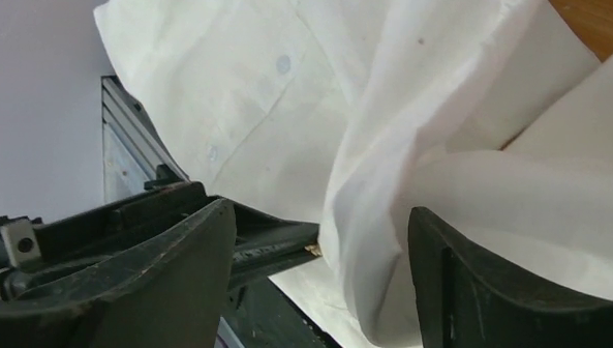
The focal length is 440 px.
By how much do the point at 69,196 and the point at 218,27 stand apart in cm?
56.3

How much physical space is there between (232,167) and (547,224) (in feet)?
0.71

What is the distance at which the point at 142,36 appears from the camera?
376mm

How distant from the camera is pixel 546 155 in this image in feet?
0.60

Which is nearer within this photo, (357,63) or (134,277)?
(134,277)

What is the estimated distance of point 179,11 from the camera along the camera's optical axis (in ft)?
1.15

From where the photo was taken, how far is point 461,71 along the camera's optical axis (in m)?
0.15

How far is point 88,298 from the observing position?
76 mm

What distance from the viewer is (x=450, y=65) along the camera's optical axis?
6.22 inches

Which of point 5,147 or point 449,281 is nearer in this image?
point 449,281

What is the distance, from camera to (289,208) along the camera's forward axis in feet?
0.95

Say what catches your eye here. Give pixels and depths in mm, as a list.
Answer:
- shirt (369,117): 166 mm

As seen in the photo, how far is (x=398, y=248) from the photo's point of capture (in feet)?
0.50

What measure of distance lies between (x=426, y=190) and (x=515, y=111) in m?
0.07

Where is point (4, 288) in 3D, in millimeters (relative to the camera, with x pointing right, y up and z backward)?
(-119, -45, -185)

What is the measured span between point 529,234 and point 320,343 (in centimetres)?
26.6

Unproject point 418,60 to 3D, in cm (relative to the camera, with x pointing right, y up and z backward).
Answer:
(4.2, 4.2, -16.2)
